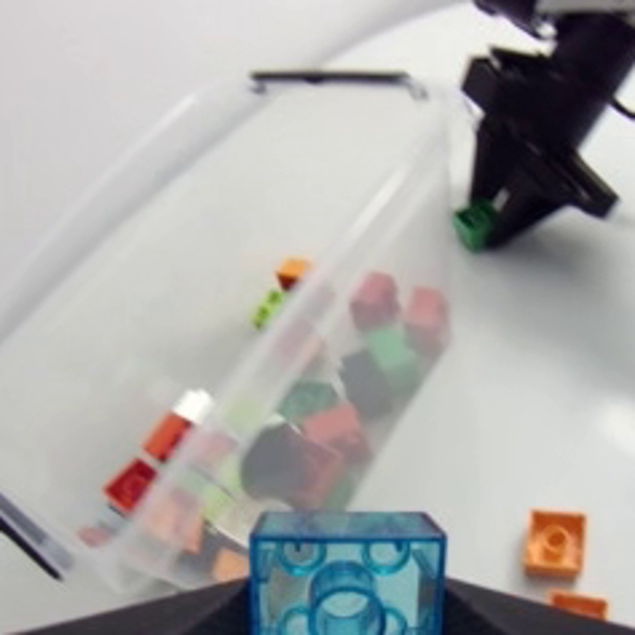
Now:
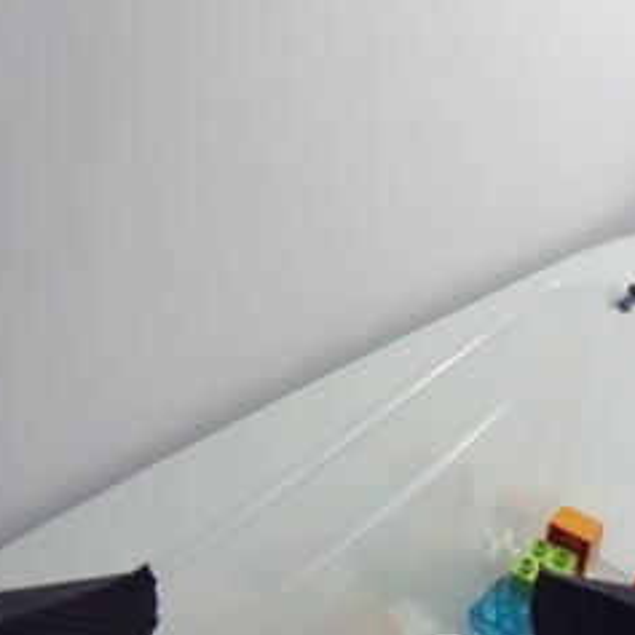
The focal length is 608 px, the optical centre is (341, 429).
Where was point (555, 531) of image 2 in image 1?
[283, 279]
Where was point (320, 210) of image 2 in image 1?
[71, 94]
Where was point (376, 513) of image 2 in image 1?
[80, 288]
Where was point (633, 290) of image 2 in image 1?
[253, 75]
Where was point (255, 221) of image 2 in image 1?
[20, 121]
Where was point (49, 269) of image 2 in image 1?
out of view
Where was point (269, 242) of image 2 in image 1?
[36, 133]
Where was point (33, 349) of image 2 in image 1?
out of view
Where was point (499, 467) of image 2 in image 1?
[190, 236]
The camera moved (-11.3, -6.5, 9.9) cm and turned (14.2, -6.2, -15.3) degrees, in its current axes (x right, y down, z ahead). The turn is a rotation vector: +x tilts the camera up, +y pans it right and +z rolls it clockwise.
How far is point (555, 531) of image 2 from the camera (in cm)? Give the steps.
Match in image 1: (283, 279)
Lens distortion: too large to triangulate
Depth by eye: about 35.5 cm
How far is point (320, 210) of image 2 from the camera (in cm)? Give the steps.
Match in image 1: (71, 94)
Lens distortion: too large to triangulate
Depth by eye: about 49.3 cm
